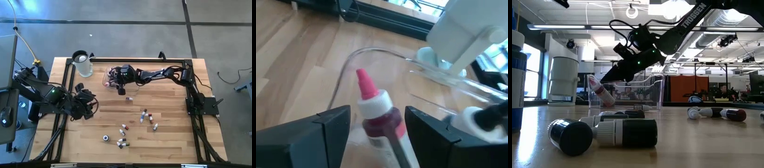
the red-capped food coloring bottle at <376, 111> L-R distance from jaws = left: 0.2cm
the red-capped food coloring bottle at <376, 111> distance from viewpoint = 11.7cm
